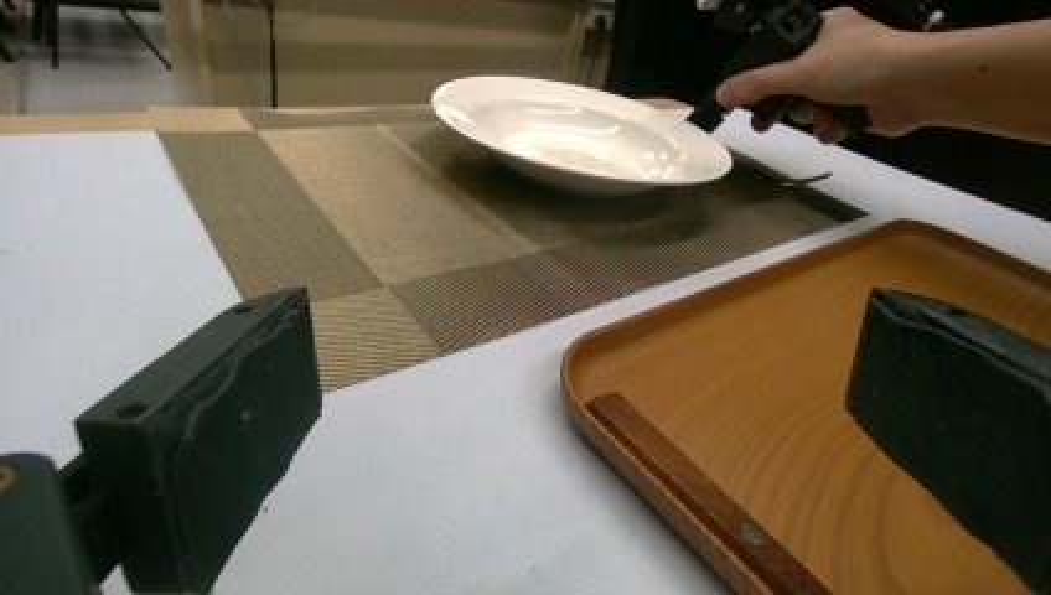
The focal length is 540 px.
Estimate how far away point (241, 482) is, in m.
0.070
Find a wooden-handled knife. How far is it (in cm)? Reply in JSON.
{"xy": [707, 494], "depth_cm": 15.7}
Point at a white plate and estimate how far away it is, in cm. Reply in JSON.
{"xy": [583, 132], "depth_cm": 44.7}
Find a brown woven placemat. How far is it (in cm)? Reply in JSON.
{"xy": [373, 211], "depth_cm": 29.5}
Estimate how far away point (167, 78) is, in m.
2.438
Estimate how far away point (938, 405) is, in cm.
7.4
